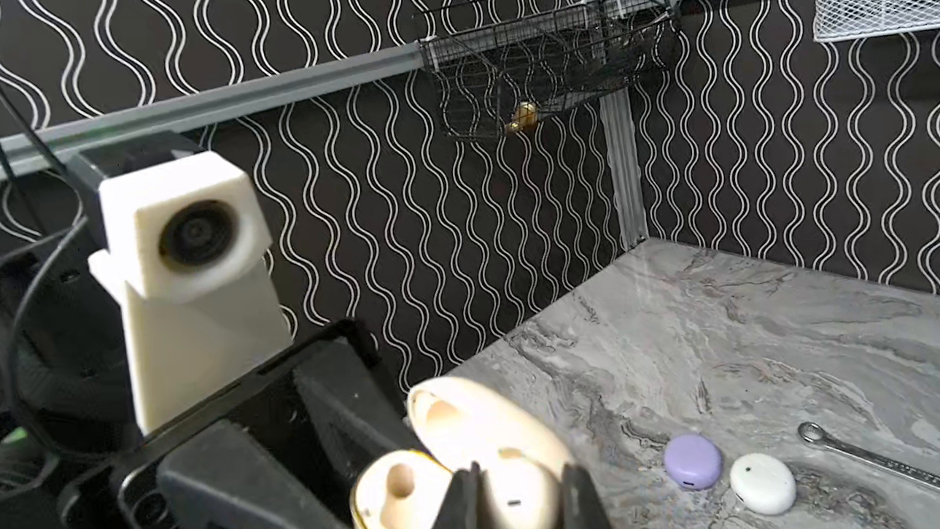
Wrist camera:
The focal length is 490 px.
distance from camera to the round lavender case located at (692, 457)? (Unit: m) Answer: Close to 0.436 meters.
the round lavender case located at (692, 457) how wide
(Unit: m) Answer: Somewhere near 0.049 meters.
